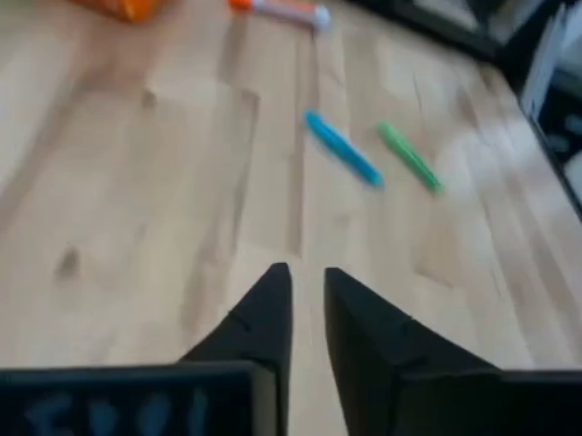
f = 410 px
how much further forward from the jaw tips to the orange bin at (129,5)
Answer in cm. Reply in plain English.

Looking down the gripper's axis, the fingertips are behind the orange bin by 27.3 centimeters.

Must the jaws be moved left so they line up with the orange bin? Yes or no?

Yes.

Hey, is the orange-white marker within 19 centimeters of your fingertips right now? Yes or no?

No.

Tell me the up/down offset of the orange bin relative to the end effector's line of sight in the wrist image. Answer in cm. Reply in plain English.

In the gripper frame, the vertical correction needed to align with the orange bin is 10.1 centimeters up.

